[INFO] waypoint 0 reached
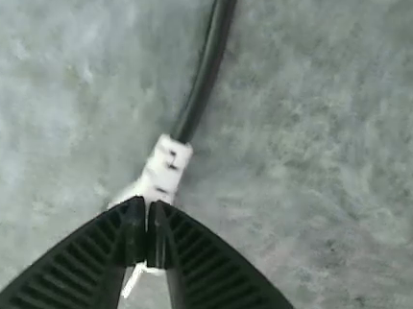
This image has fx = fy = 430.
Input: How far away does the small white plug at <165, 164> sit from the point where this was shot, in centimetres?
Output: 12.6 centimeters.
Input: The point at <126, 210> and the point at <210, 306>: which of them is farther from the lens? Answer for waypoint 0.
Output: The point at <126, 210>.
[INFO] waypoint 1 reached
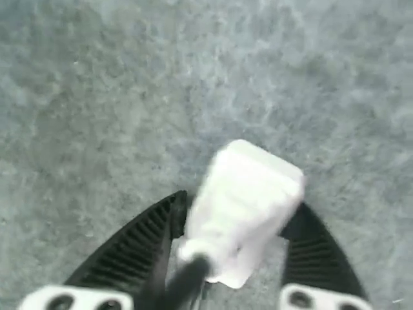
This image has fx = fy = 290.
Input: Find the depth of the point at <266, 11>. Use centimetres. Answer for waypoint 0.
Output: 11.2 centimeters.
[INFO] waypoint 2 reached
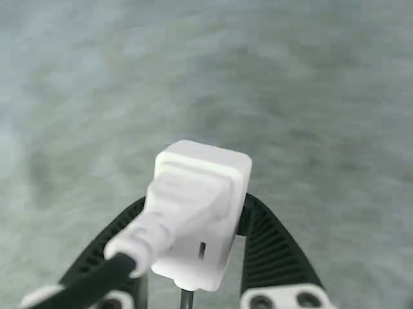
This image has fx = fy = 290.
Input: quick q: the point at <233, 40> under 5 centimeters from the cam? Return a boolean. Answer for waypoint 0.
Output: False
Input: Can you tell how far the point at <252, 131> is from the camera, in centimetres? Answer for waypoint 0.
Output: 12.5 centimeters.
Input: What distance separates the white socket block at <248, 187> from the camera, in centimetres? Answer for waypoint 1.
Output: 10.1 centimeters.
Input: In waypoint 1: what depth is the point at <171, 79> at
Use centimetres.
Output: 10.3 centimeters.
